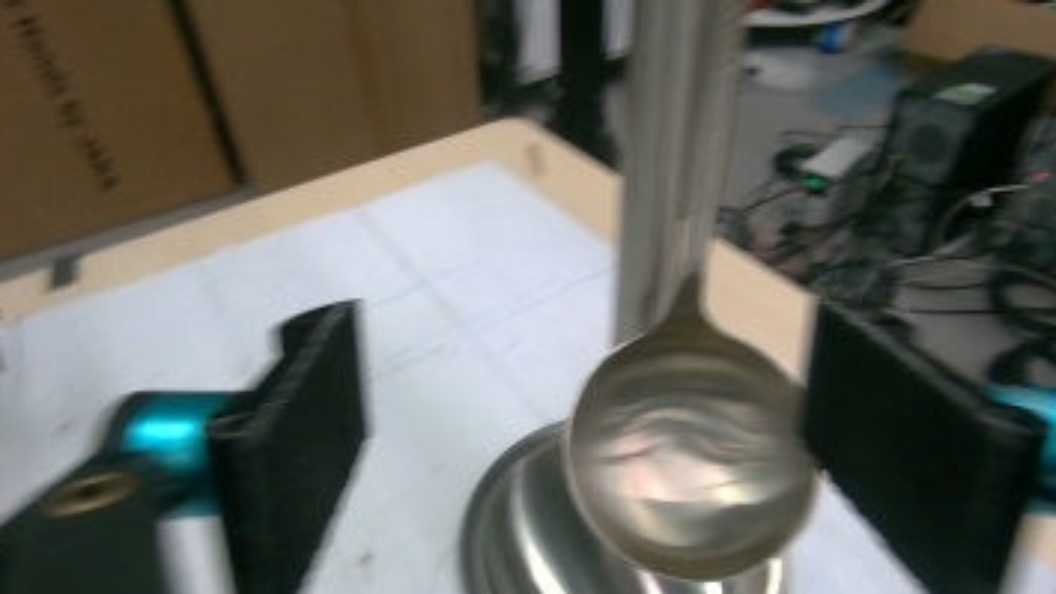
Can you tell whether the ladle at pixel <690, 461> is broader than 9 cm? nope
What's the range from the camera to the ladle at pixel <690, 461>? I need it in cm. about 18.3 cm
